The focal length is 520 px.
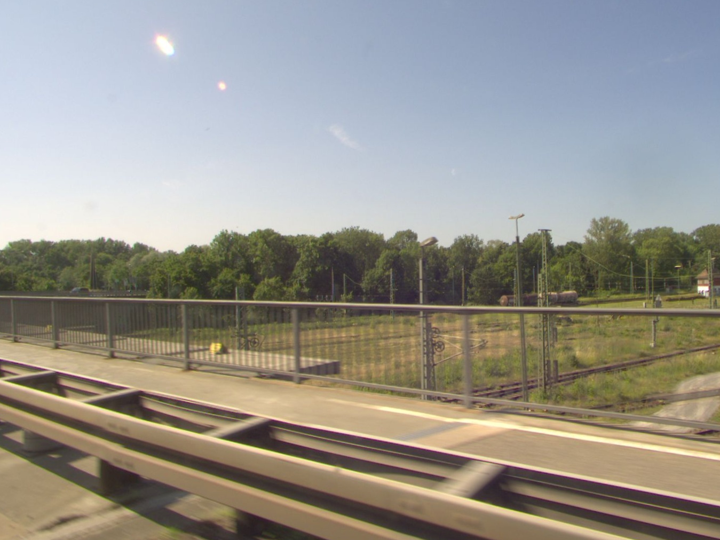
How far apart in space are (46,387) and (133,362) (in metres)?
4.27

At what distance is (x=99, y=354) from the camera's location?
9.62 meters

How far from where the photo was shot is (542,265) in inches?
2315

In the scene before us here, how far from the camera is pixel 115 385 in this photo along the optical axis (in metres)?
6.91

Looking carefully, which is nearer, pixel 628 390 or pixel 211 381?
pixel 211 381

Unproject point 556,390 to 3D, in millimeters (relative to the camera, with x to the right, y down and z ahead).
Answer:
(15012, 8848, 38426)

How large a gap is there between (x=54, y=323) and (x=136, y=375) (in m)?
4.92

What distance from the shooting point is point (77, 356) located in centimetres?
952

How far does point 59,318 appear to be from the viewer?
1114 centimetres

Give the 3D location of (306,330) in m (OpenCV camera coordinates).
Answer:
(-0.61, 0.69, 6.25)

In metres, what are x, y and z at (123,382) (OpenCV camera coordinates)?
(-2.99, 1.39, 7.01)

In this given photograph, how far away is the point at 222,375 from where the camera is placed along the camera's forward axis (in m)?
7.27

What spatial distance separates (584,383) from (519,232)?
58.5ft

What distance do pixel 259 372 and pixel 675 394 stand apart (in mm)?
40672

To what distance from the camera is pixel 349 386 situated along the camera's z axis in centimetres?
4523

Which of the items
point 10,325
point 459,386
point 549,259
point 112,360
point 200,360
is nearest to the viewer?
point 200,360

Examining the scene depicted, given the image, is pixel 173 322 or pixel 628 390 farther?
pixel 628 390

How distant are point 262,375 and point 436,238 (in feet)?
35.5

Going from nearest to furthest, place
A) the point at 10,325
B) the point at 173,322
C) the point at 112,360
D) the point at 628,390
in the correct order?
the point at 173,322 < the point at 112,360 < the point at 10,325 < the point at 628,390

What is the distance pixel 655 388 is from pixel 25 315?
40.8m

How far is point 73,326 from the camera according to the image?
1069 cm

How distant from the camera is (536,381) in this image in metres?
45.7

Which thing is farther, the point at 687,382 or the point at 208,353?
the point at 687,382
